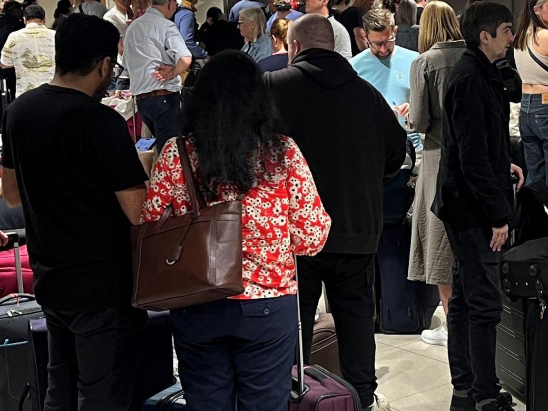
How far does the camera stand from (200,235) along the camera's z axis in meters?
3.04

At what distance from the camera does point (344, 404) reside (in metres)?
3.44

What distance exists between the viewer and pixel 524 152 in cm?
787

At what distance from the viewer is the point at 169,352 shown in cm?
376

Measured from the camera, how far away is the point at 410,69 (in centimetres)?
513

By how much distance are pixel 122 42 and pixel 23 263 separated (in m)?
5.53

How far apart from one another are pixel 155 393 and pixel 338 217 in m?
0.89

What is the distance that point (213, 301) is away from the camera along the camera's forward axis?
3127 millimetres

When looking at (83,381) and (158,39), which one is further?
(158,39)

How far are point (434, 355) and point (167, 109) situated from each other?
342 centimetres

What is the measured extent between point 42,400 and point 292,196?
117 cm

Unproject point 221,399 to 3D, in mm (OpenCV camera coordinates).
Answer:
(-150, 549, 3221)

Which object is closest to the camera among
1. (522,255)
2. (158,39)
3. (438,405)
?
(522,255)

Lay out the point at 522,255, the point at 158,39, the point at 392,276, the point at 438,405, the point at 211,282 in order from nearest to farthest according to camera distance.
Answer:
the point at 211,282 < the point at 522,255 < the point at 438,405 < the point at 392,276 < the point at 158,39

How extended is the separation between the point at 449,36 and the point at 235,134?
234 centimetres

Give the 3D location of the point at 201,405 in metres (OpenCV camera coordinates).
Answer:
(-0.21, 0.57, 3.22)

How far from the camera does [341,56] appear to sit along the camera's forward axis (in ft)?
13.3

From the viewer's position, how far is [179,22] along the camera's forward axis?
1101cm

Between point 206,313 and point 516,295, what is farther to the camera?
point 516,295

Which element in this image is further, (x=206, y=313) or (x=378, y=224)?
(x=378, y=224)

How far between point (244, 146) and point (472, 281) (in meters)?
1.65

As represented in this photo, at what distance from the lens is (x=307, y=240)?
3.26 meters

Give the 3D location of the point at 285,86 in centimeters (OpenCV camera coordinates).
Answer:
(4, -42, 404)
